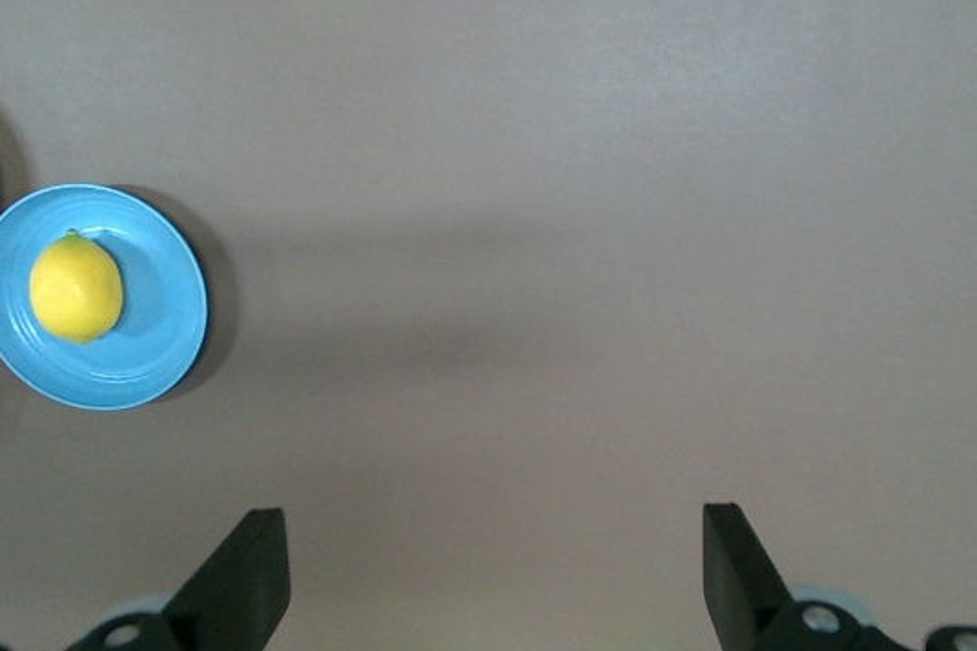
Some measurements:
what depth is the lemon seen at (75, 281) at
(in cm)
approx. 55.4 cm
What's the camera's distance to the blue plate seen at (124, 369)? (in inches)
approx. 24.3 in
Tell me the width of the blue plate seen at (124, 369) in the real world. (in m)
approx. 0.193 m
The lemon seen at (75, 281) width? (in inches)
approx. 3.1 in
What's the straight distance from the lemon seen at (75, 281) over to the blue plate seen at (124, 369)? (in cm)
approx. 10.2 cm
